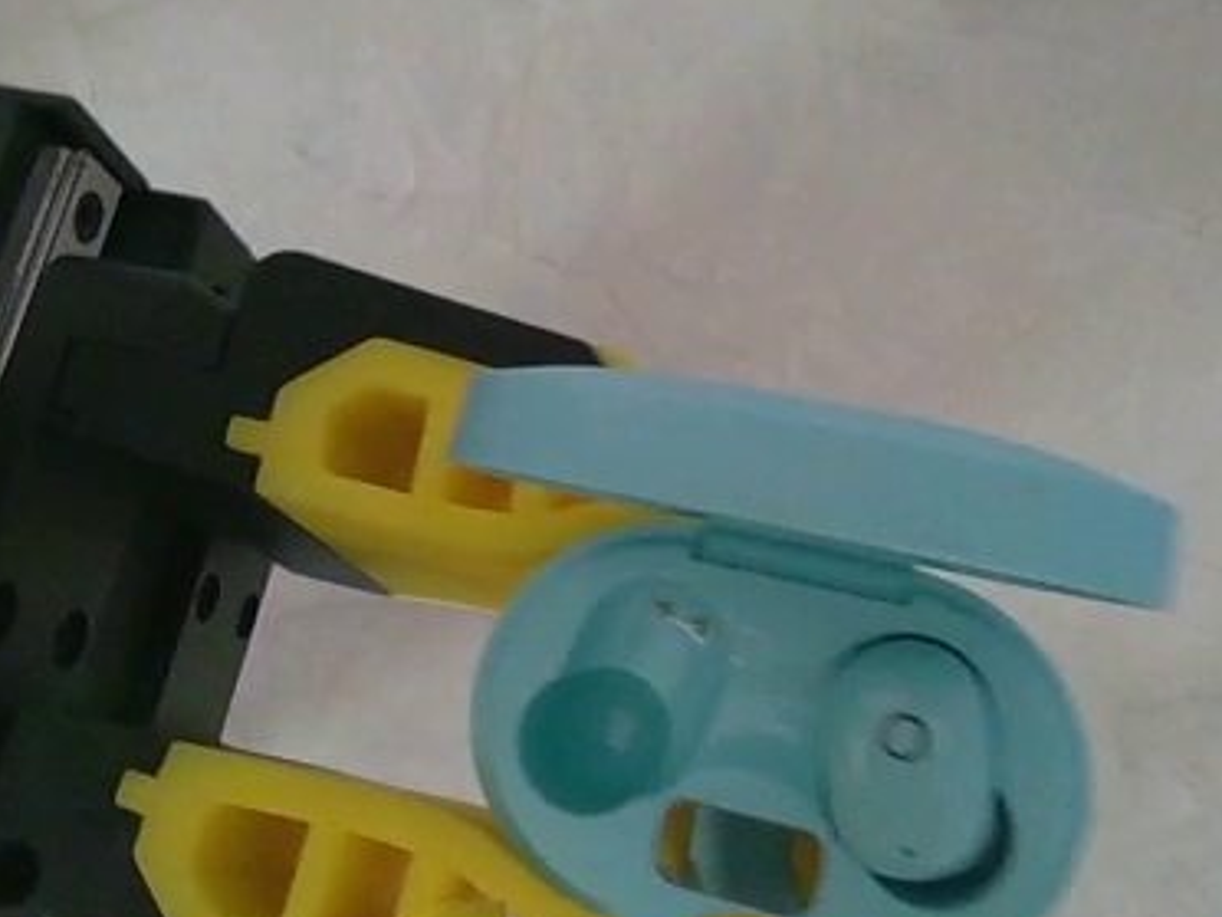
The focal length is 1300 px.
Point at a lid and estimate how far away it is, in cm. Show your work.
Position in the image: (885, 484)
Edge pixels: (466, 403), (1175, 545)
Size in pixels = √((1175 − 466)² + (545 − 403)²) = 723 px
Actual size ≈ 5.4 cm
Depth = focal length × actual size ÷ size in pixels = 1300 × 5.4 ÷ 723 = 9.7 cm
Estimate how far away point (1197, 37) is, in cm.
34.5
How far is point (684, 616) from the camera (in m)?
0.129
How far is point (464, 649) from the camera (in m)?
0.413
